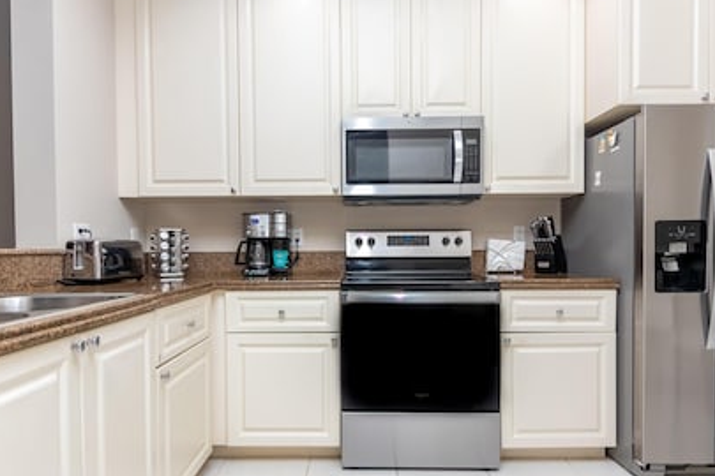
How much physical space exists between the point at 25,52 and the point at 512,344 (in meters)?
2.34

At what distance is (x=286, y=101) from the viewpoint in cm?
264

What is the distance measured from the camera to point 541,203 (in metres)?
2.91

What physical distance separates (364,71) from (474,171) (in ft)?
2.40

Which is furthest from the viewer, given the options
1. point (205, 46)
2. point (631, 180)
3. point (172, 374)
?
point (205, 46)

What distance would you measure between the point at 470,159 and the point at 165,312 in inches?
60.4

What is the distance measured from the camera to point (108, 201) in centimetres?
254

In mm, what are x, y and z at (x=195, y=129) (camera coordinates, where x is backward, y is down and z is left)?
(-2654, -536, 808)

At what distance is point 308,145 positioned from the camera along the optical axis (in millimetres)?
2640

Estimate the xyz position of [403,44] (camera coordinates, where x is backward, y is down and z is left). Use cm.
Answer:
(-264, -94, -23)

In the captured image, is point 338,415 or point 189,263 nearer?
point 338,415

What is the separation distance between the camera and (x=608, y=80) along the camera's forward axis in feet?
7.81

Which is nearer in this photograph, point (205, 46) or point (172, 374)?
point (172, 374)

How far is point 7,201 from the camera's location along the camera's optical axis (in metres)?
2.59

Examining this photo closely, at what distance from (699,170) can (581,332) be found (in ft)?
2.65

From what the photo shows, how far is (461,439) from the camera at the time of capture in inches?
88.9

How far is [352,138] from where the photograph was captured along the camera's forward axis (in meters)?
2.54

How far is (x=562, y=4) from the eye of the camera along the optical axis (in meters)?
2.63

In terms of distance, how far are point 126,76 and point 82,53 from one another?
0.33 m

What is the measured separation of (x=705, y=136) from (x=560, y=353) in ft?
3.46

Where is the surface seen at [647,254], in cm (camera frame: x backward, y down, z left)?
(-213, 7, -117)

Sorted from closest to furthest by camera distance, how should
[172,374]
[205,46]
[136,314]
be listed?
[136,314]
[172,374]
[205,46]
